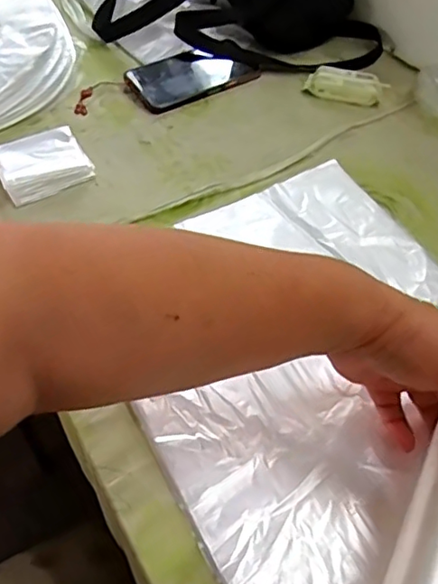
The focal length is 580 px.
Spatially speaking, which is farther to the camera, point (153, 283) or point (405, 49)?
point (405, 49)

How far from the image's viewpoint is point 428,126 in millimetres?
678

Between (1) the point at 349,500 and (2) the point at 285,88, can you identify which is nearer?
(1) the point at 349,500

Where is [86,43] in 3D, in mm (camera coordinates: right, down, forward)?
(-181, -339, 774)

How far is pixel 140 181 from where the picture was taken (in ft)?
1.977

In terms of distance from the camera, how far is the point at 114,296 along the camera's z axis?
0.851ft

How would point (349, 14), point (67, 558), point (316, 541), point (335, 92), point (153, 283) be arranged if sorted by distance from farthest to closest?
point (349, 14) > point (335, 92) > point (67, 558) > point (316, 541) > point (153, 283)

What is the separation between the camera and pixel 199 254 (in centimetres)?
29.1

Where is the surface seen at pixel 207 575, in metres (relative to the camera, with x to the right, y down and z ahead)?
(-0.007, 0.180, 0.379)

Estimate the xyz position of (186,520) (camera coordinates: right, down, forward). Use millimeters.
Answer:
(-22, 154, 401)

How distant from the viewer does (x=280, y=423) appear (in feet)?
1.422

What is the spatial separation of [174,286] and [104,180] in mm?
363

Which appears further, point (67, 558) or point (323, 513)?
point (67, 558)

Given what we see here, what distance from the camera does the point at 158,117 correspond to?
0.669 meters

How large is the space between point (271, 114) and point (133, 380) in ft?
1.529

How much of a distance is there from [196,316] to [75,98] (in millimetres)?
501

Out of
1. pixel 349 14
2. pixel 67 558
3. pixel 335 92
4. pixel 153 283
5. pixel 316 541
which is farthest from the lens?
pixel 349 14

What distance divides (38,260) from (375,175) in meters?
0.463

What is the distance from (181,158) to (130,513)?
37.5 cm

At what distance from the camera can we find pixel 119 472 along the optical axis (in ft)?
1.360

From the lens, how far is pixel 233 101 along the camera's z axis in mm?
691

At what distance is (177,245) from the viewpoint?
11.15 inches

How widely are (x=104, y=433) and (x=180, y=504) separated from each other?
0.077 metres
